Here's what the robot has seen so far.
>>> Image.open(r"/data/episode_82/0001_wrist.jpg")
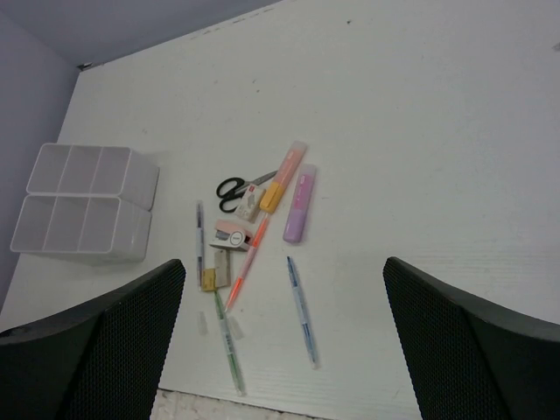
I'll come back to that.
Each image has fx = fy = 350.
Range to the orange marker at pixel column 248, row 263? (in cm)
49.4 cm.

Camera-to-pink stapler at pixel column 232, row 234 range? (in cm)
49.5 cm.

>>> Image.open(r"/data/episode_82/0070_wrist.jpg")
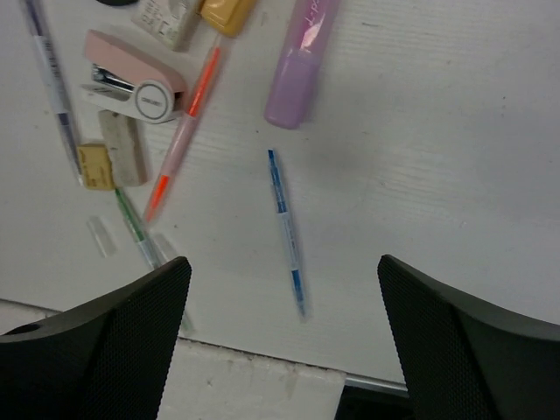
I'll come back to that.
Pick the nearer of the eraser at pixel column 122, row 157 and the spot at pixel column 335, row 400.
The eraser at pixel column 122, row 157.

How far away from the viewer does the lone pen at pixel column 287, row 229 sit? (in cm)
25.8 cm.

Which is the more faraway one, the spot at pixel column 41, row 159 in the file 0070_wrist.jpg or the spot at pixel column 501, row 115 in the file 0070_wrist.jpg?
The spot at pixel column 41, row 159 in the file 0070_wrist.jpg.

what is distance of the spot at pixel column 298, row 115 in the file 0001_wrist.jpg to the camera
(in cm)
54.9 cm.

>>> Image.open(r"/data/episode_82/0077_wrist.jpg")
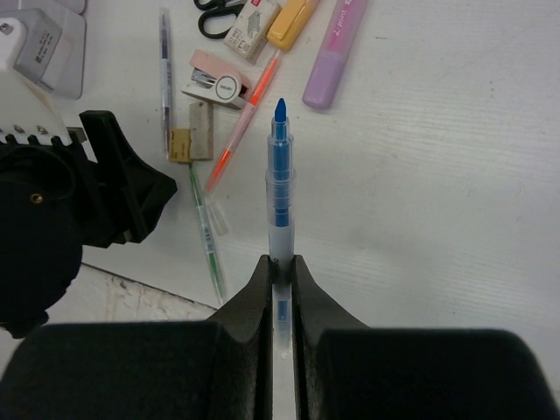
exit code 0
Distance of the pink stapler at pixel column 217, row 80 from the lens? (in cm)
30.4 cm.

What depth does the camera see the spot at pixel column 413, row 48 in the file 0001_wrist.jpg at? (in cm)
50.1 cm.

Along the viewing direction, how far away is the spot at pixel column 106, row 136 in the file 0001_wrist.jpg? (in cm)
75.6 cm.

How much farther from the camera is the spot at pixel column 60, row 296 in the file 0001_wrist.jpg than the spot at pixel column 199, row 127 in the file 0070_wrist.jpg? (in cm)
41.0 cm.

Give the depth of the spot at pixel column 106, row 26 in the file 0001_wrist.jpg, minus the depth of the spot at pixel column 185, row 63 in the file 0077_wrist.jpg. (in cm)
45.3 cm.

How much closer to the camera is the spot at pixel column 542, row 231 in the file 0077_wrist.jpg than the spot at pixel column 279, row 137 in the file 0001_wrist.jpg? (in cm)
29.6 cm.

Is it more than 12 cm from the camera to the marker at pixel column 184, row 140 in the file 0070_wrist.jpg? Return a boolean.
True

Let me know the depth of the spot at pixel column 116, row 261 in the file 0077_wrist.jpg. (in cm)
38.6 cm.

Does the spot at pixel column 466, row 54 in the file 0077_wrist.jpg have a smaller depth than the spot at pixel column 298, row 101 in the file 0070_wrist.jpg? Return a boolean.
False

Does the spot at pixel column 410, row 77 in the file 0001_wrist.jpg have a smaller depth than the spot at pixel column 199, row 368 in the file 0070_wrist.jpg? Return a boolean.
False

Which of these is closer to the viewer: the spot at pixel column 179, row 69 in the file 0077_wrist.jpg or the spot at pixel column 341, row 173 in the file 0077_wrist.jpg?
The spot at pixel column 341, row 173 in the file 0077_wrist.jpg.

